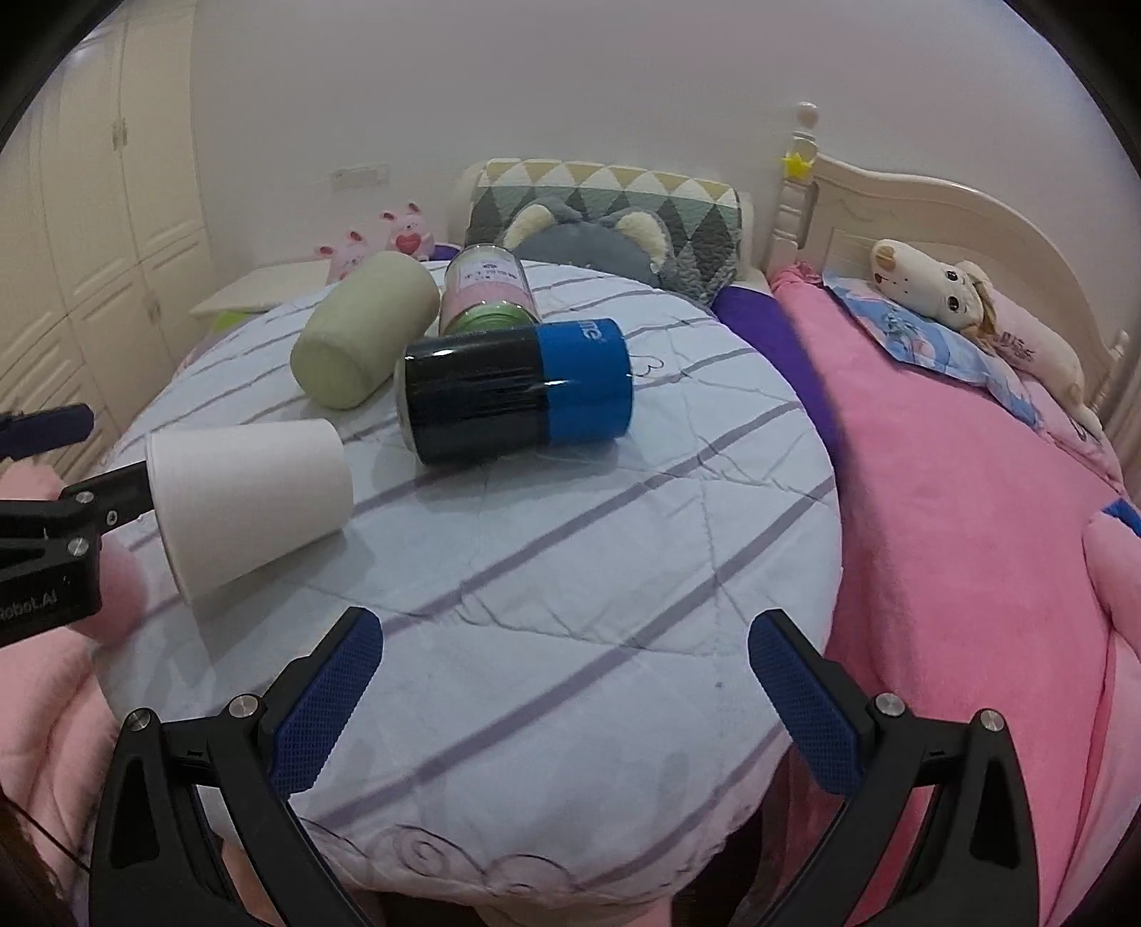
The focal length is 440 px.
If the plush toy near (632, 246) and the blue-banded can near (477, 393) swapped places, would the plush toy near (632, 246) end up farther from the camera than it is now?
no
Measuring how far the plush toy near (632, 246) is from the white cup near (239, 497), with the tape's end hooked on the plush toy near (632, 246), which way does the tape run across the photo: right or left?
left
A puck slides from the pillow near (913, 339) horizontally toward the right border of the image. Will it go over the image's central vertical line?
no
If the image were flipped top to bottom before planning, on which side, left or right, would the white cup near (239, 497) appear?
left
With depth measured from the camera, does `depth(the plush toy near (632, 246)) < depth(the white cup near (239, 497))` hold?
no
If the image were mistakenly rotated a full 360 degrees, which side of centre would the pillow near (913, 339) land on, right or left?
right
